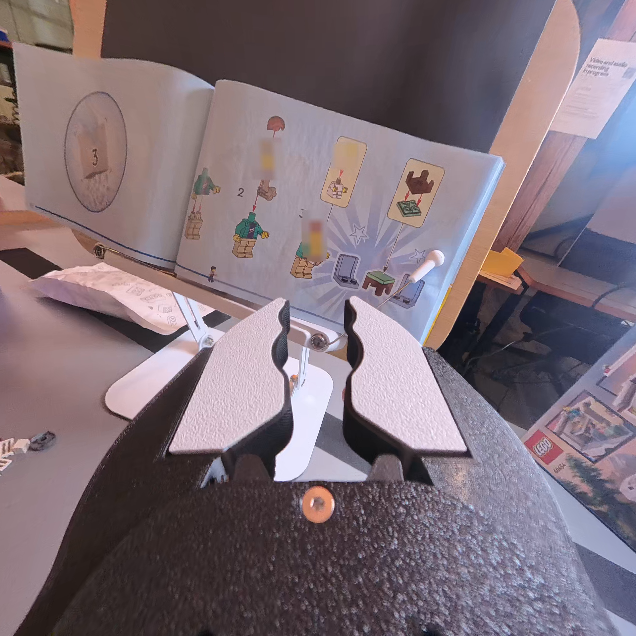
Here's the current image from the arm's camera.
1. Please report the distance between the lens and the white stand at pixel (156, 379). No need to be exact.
308 millimetres
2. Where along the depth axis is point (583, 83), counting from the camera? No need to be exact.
1609 millimetres
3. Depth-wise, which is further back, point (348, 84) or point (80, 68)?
Point (80, 68)
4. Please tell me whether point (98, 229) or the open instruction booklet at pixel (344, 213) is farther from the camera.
Point (98, 229)
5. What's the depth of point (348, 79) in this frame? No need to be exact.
159 millimetres
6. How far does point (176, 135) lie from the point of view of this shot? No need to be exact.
176 millimetres
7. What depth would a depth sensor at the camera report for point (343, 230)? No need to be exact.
170 millimetres
